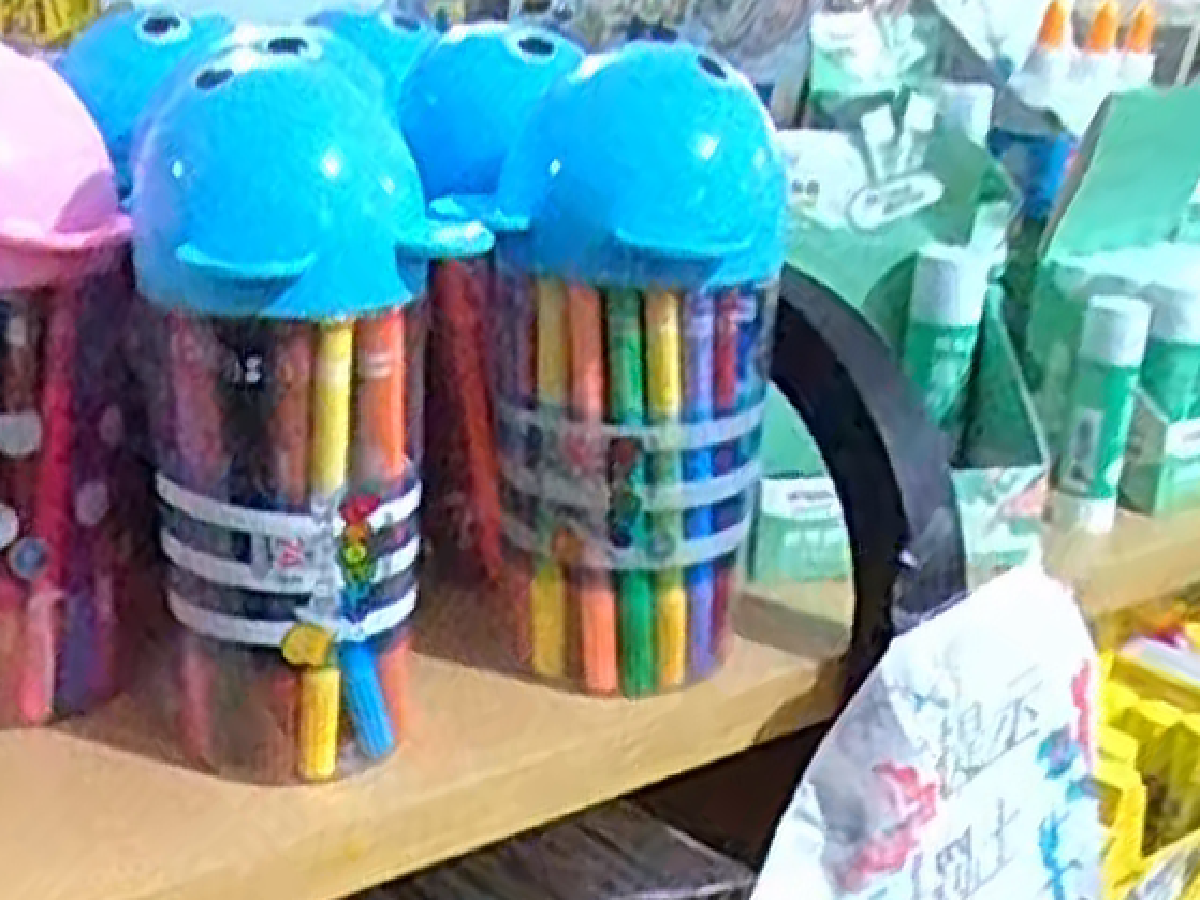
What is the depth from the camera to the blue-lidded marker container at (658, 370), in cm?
51.6
